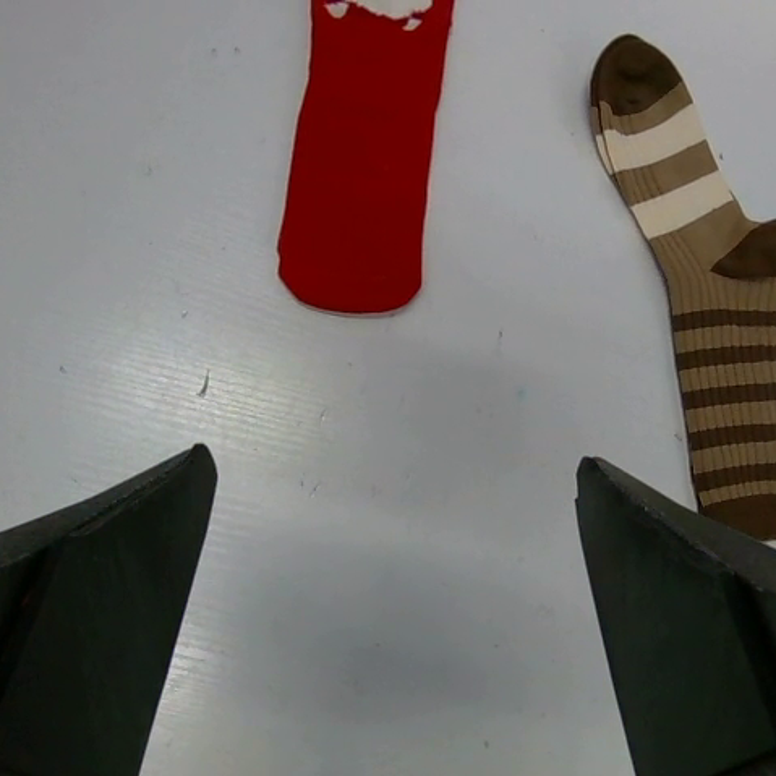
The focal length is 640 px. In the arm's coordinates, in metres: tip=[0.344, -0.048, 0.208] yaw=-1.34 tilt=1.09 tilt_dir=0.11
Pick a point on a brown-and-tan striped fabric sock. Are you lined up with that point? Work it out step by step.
Brown-and-tan striped fabric sock: pixel (724, 263)
Spot straight below the gripper: (322, 493)
Gap right in the picture: about 0.245 m
Gap up in the picture: about 0.149 m
Picture right, in the arm's axes = (cos(yaw), sin(yaw)) = (cos(-1.34), sin(-1.34)) = (0.229, -0.973)
Picture up, in the arm's axes = (-sin(yaw), cos(yaw)) = (0.973, 0.229)
Move = gap right * picture right + gap up * picture up = 0.245 * (0.229, -0.973) + 0.149 * (0.973, 0.229) = (0.201, -0.204) m
Target = tip + move = (0.344, -0.048) + (0.201, -0.204) = (0.545, -0.252) m
Distance to move = sqrt(0.201^2 + (-0.204)^2) = 0.286 m
Lined up (within 0.02 m)? 0.286 >= 0.02, so no
